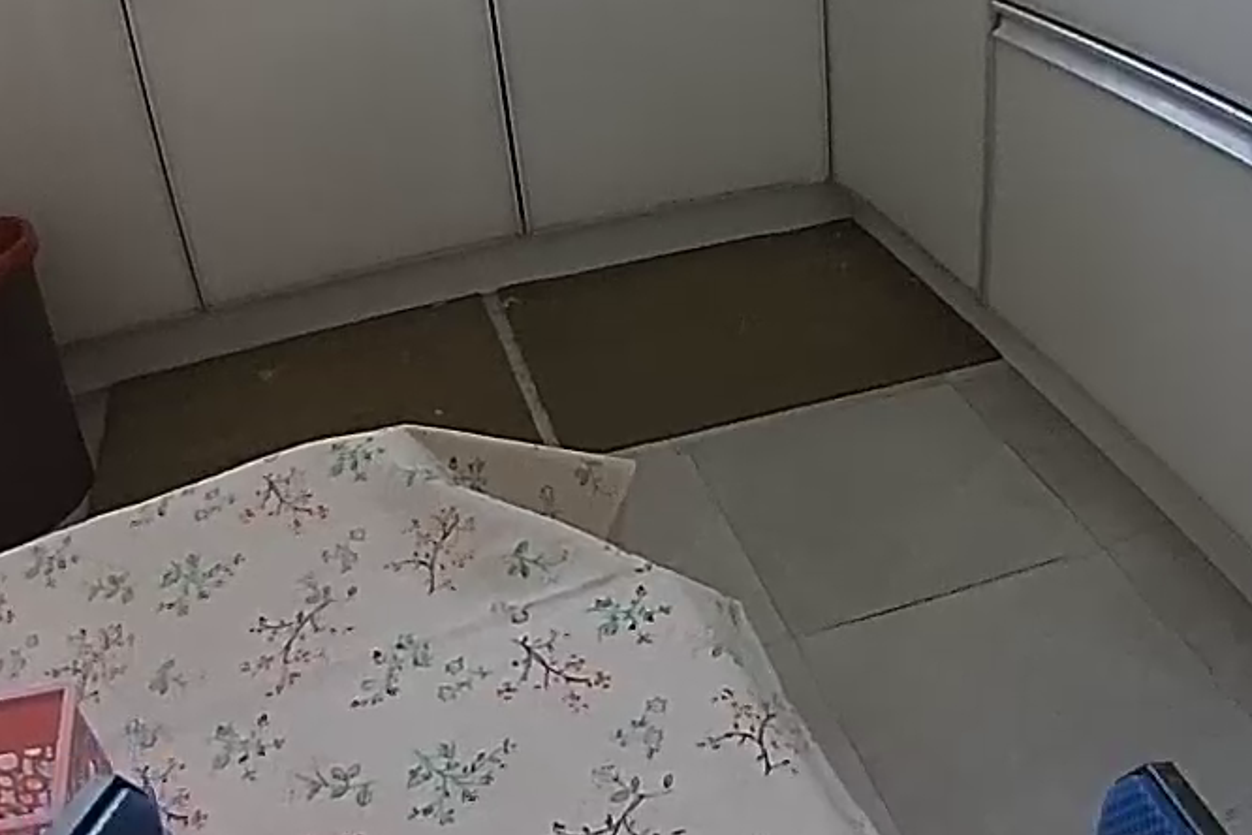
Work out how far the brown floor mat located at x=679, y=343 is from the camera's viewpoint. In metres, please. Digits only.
1.31

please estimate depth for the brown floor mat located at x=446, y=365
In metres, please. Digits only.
1.33

